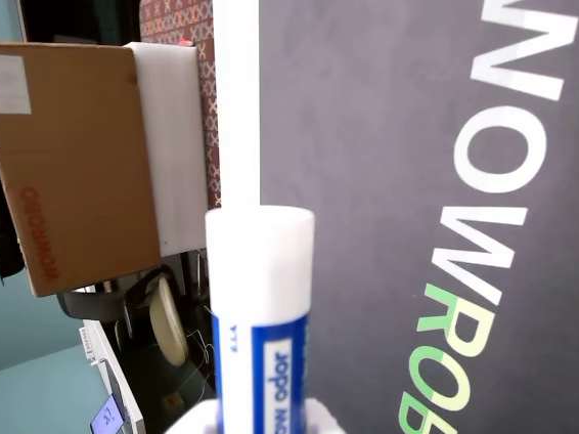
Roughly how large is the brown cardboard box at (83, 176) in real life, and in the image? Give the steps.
Physical size ≈ 40.9 cm
Endpoints: (46, 44), (111, 276)
Size in the image = √((111 − 46)² + (276 − 44)²) = 241 px
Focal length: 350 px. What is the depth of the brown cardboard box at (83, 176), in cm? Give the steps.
Distance from the camera = focal length × physical size ÷ size in the image = 350 × 40.9 ÷ 241 = 59.4 cm
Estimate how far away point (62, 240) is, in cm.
64.7
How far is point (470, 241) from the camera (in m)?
0.186
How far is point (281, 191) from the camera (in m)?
0.312
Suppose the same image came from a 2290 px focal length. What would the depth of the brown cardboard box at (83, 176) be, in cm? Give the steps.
Distance from the camera = focal length × physical size ÷ size in the image = 2290 × 40.9 ÷ 241 = 388.6 cm
